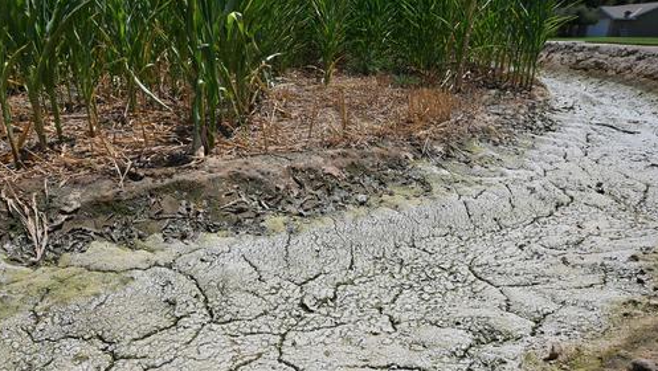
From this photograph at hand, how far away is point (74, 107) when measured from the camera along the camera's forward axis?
295 centimetres

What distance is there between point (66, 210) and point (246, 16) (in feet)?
4.11

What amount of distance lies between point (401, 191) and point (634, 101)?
4.44 meters

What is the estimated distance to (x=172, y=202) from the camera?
2113 mm

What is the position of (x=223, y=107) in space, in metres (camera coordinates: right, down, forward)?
(-0.56, -0.41, 2.80)

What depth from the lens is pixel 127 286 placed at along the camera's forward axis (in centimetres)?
174

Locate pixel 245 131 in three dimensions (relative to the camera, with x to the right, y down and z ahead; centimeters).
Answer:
(-44, -28, 280)

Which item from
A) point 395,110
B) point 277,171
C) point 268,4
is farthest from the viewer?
point 395,110

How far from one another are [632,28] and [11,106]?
36247mm

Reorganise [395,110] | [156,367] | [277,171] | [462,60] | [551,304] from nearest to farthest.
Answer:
[156,367], [551,304], [277,171], [395,110], [462,60]

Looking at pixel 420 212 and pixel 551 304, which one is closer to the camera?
pixel 551 304

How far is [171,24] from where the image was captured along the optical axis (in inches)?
102

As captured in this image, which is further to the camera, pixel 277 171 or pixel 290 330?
pixel 277 171

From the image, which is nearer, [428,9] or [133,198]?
[133,198]

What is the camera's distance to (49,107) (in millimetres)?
2959

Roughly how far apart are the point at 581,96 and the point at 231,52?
4525 millimetres

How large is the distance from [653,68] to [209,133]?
6684mm

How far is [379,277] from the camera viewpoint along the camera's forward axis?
78.6 inches

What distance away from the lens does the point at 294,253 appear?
205cm

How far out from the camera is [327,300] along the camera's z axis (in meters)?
1.83

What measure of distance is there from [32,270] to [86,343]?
0.41m

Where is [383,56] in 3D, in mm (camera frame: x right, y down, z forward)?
(554, -1327, 5531)

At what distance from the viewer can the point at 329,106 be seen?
144 inches
